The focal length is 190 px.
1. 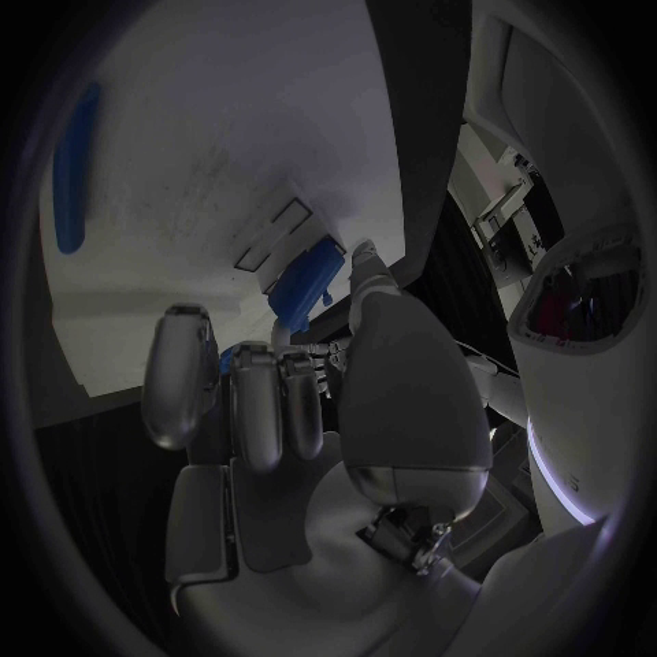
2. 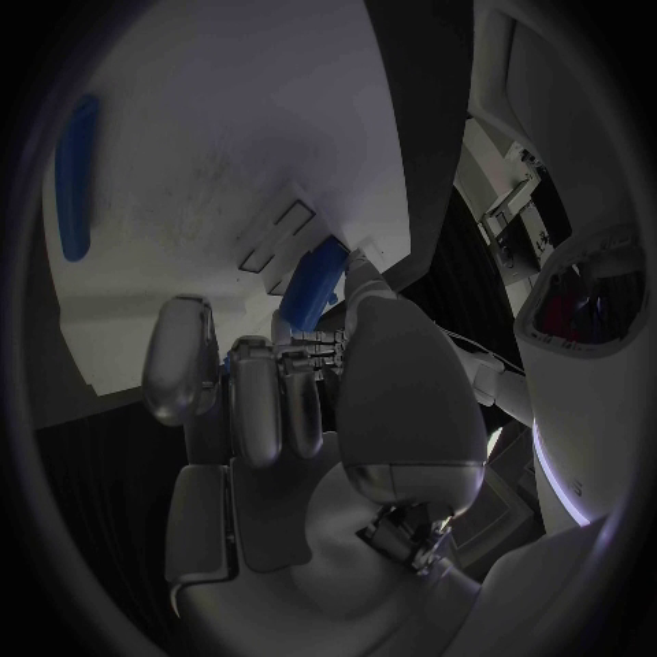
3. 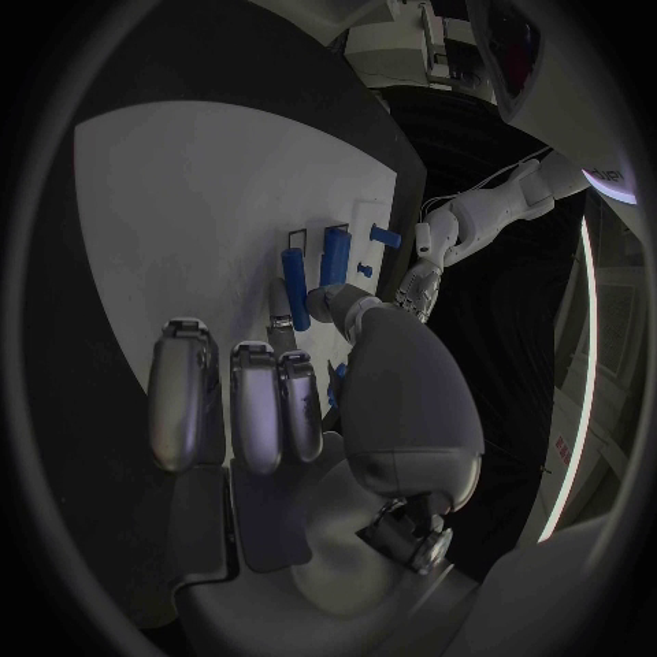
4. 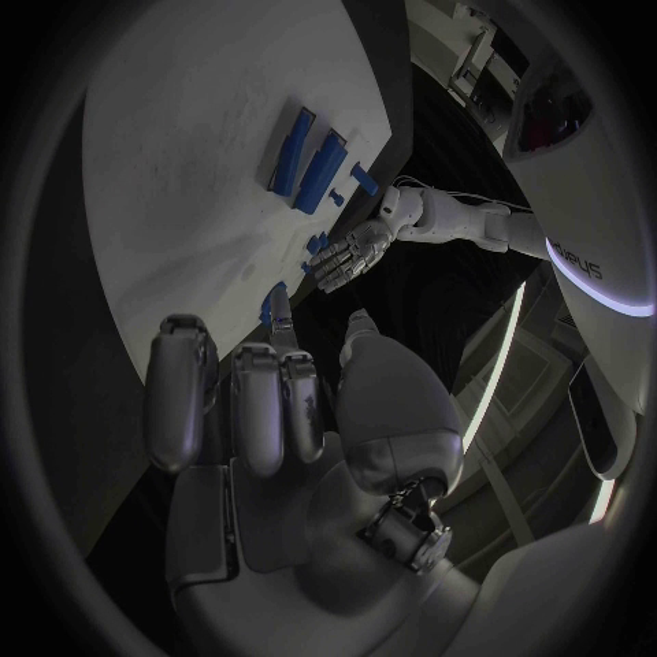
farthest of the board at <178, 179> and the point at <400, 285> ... point at <400, 285>
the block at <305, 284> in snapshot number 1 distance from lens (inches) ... 5.1
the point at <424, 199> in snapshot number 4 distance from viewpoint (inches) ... 14.9
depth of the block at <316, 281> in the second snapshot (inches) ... 5.0
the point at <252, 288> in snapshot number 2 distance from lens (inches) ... 6.5
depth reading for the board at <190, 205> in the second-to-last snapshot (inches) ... 2.9
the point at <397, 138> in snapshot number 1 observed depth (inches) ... 3.7
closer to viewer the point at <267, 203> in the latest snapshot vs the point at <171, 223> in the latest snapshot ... point at <171, 223> in the latest snapshot
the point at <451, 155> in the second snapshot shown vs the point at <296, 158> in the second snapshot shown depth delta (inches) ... 1.6
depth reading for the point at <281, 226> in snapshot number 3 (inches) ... 5.2
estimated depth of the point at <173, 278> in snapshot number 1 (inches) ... 3.9
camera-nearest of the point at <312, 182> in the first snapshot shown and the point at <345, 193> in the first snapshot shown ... point at <312, 182> in the first snapshot shown
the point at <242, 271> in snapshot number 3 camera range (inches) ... 4.6
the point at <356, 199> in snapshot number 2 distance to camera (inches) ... 5.0
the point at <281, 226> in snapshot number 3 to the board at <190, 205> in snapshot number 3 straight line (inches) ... 2.7
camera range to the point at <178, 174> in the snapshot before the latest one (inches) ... 2.5
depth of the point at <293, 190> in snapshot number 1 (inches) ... 3.7
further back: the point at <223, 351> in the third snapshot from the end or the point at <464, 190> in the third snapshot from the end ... point at <464, 190> in the third snapshot from the end
